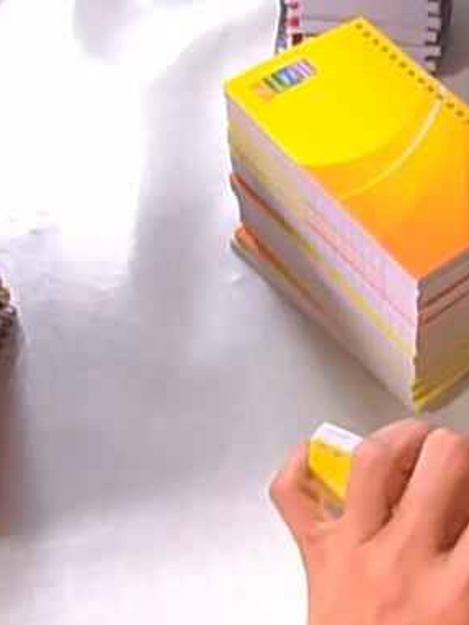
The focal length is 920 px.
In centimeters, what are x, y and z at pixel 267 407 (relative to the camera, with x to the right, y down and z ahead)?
(1.5, 4.2, 42.4)

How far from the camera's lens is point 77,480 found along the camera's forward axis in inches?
15.95

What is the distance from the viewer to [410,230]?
0.350 m

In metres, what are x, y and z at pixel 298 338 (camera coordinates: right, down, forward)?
(0.031, 0.012, 0.441)

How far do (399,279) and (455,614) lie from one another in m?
0.121

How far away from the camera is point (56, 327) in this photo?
0.447 meters

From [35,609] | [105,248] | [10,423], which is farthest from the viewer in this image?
[105,248]

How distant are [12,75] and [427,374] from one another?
1.019 feet

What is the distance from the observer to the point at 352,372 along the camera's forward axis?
0.432m

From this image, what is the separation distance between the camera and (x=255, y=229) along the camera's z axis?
0.454 m

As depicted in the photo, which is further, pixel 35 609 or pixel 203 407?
pixel 203 407

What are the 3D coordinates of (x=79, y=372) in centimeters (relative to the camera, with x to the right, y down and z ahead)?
(-7.0, 2.7, 43.5)

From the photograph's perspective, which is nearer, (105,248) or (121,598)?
(121,598)

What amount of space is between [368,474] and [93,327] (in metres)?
0.184

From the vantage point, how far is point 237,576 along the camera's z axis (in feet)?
1.264

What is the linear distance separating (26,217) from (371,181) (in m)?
0.196

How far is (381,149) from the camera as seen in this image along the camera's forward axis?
0.371m

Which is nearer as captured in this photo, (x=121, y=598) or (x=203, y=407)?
(x=121, y=598)

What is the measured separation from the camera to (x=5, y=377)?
434mm

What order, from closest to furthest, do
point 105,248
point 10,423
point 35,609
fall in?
point 35,609, point 10,423, point 105,248

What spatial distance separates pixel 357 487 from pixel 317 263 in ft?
0.426

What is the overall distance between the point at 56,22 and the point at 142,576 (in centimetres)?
36.1

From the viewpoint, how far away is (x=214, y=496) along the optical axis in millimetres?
403
